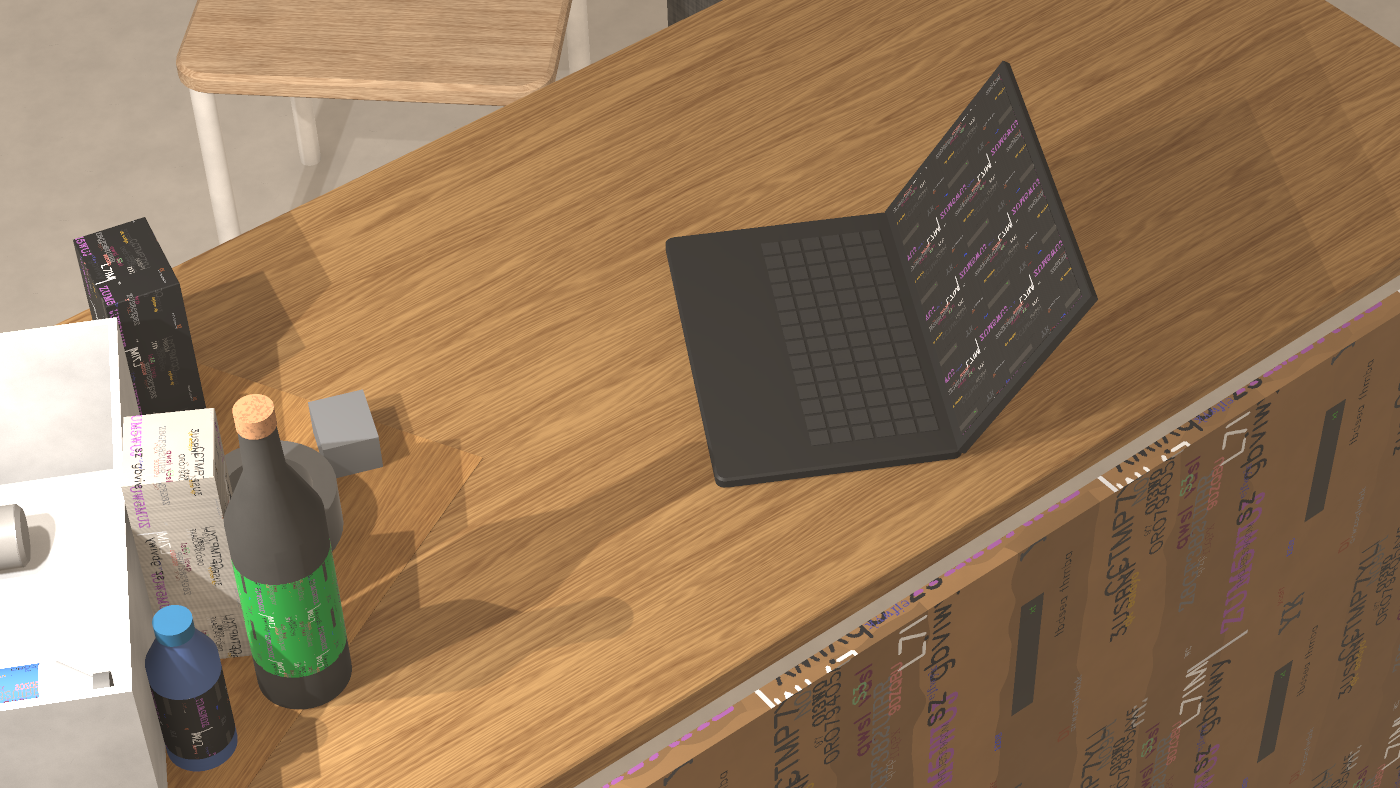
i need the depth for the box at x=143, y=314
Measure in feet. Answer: 7.6
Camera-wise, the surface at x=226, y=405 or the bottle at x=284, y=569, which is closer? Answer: bottle at x=284, y=569
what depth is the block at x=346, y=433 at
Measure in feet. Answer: 7.7
